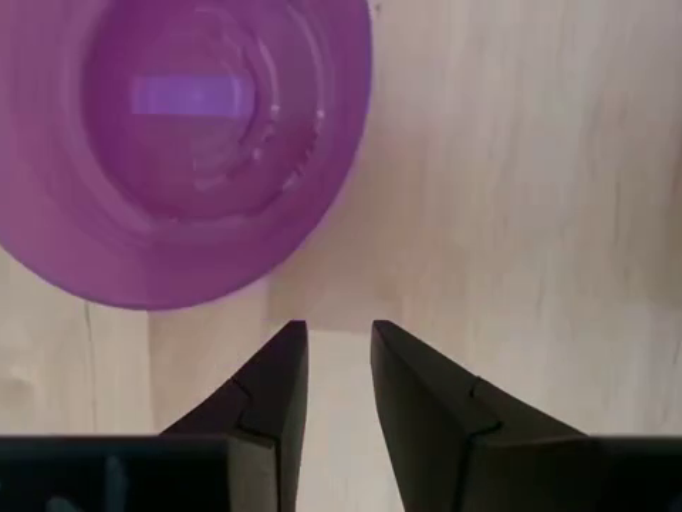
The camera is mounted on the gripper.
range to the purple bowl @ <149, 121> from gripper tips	10 cm
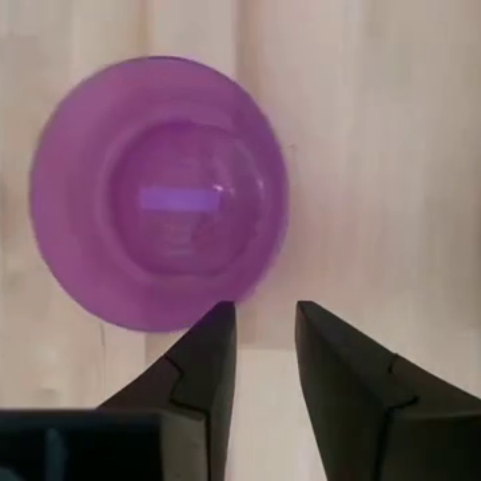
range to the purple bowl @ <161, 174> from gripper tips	14 cm
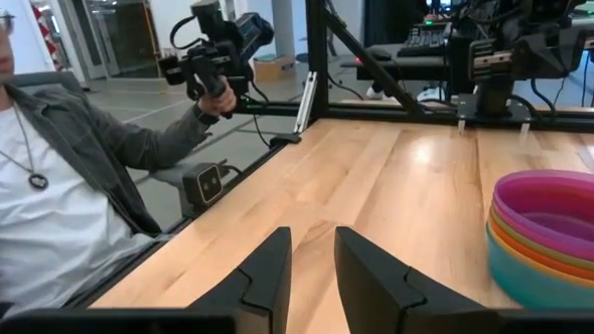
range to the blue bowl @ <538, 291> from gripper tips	24 cm
